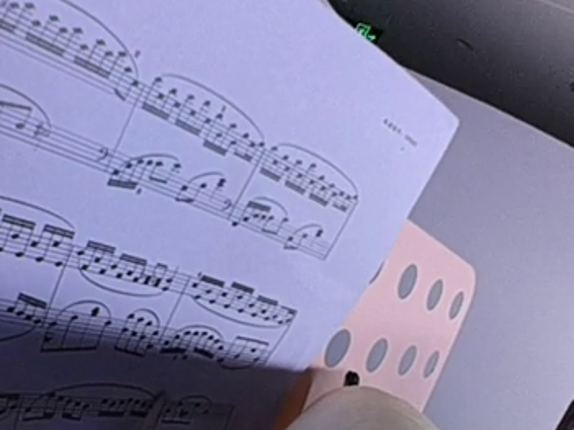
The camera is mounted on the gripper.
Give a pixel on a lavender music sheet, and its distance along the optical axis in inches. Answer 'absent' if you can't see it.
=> x=35, y=213, 5 inches
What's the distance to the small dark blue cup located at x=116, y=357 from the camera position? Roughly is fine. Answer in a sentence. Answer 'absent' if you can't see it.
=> absent
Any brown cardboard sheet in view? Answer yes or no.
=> No
